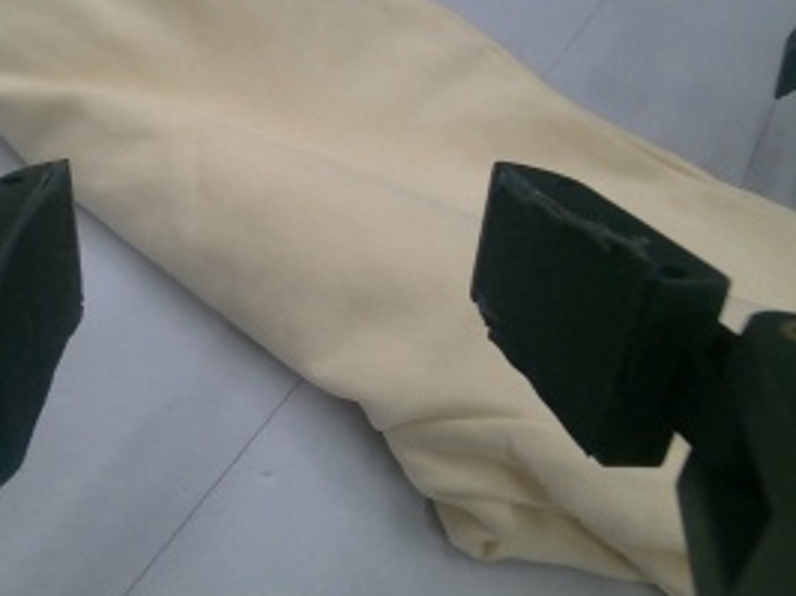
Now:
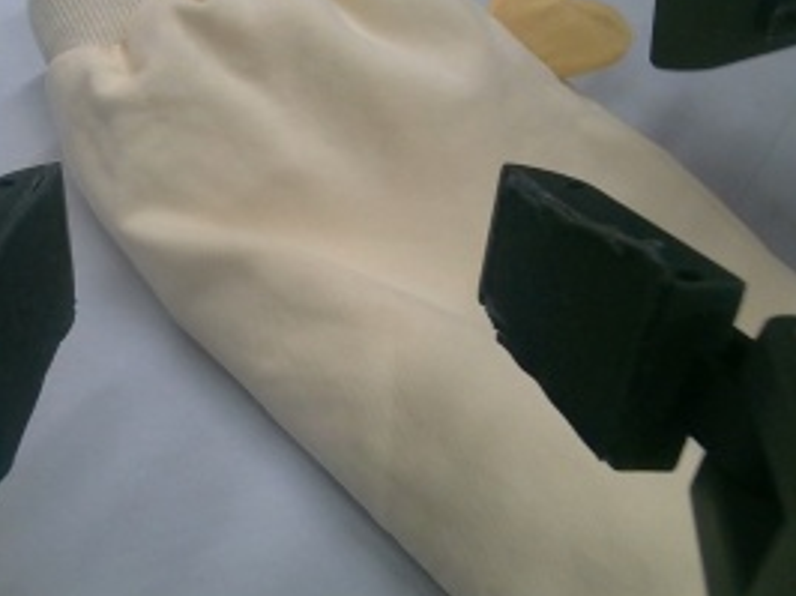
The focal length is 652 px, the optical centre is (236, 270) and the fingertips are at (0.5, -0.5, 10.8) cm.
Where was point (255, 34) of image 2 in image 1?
out of view
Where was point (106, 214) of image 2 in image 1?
out of view
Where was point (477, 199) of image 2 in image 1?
[281, 55]
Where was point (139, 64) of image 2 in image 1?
out of view
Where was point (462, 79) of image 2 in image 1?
out of view
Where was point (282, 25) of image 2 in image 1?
out of view
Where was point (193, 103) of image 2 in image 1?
out of view
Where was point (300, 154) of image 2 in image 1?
[120, 23]
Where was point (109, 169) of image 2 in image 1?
out of view
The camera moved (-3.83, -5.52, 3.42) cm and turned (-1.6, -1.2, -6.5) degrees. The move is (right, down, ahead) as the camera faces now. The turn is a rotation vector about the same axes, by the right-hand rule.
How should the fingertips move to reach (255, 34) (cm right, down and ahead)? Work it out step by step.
In image 1: out of view, so can't triangulate
Depth ≈ 15.3 cm
Right of the camera = (x - centre x) × depth / focal length = (255 - 236) × 15.3 / 652 = 0.4 cm
Down from the camera = (y - centre y) × depth / focal length = (34 - 270) × 15.3 / 652 = -5.5 cm
Offset = (right, down, depth) - fingertips = (0.4, -5.5, 15.3) - (0.5, -0.5, 10.8) = (-0.1, -5.0, 4.5) cm
Between the fingers? no
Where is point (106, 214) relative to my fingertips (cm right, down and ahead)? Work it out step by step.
In image 1: out of view, so can't triangulate
Depth ≈ 15.6 cm
Right of the camera = (x - centre x) × depth / focal length = (106 - 236) × 15.6 / 652 = -3.1 cm
Down from the camera = (y - centre y) × depth / focal length = (214 - 270) × 15.6 / 652 = -1.3 cm
Offset = (right, down, depth) - fingertips = (-3.1, -1.3, 15.6) - (0.5, -0.5, 10.8) = (-3.6, -0.8, 4.8) cm
Between the fingers? no
